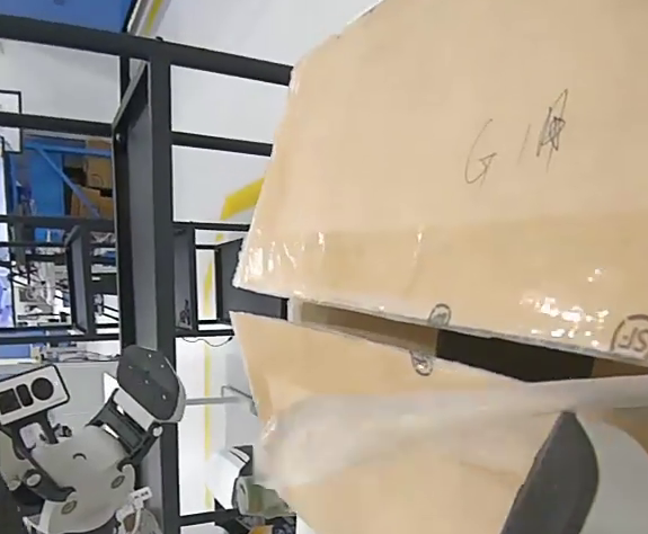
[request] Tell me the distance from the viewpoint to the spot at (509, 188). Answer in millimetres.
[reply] I'd estimate 156 millimetres.
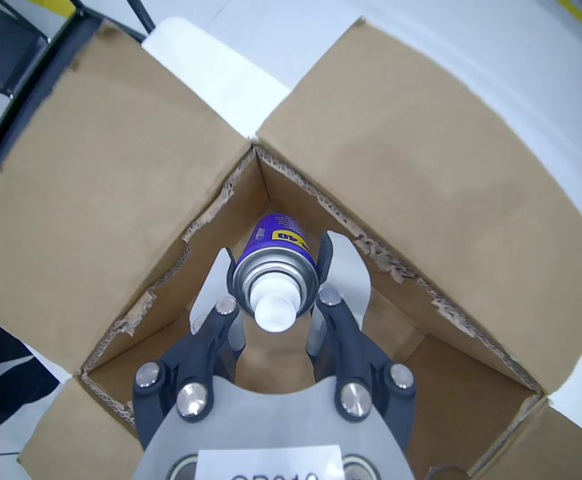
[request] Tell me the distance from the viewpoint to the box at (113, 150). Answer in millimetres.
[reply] I'd estimate 153 millimetres.
